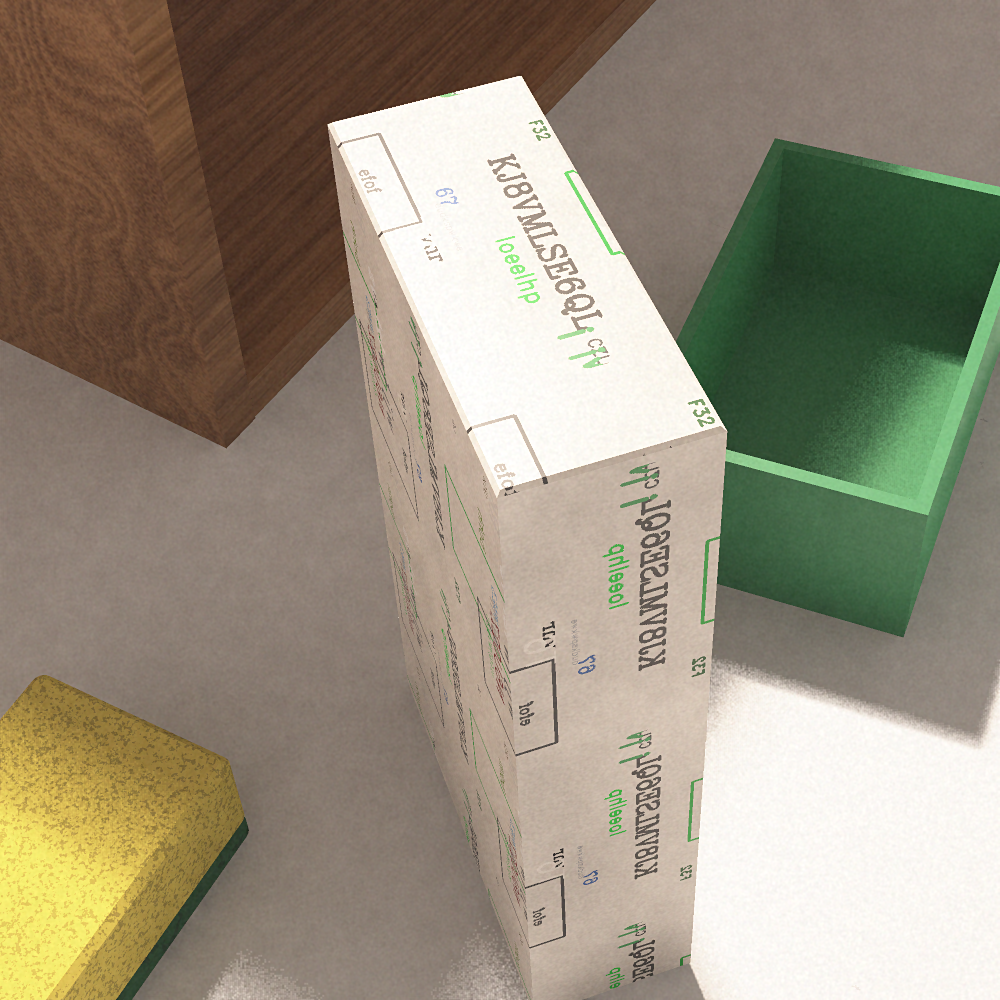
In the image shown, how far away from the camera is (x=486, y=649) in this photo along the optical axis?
1.089 ft

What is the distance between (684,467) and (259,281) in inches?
11.41

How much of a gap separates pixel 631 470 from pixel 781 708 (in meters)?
0.195

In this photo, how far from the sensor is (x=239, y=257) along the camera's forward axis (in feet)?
1.845

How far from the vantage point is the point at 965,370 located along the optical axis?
1.543 ft

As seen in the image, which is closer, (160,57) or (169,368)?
(160,57)

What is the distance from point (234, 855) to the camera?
0.446m

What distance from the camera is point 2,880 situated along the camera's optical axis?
40.8 centimetres

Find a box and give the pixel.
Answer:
[539, 526]

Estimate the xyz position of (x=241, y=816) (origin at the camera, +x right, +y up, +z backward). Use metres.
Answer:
(-0.061, -0.074, -0.441)

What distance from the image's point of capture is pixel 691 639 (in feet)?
1.068

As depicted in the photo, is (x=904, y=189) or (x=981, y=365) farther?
(x=904, y=189)

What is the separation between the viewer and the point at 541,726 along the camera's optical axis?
33.0cm

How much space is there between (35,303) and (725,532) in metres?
0.210

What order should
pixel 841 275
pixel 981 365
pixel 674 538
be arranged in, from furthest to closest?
1. pixel 841 275
2. pixel 981 365
3. pixel 674 538

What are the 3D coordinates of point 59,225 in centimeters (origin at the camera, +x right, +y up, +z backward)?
(-11.7, 7.3, -49.9)

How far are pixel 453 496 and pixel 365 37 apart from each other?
35.0cm

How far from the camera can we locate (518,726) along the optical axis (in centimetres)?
32.7
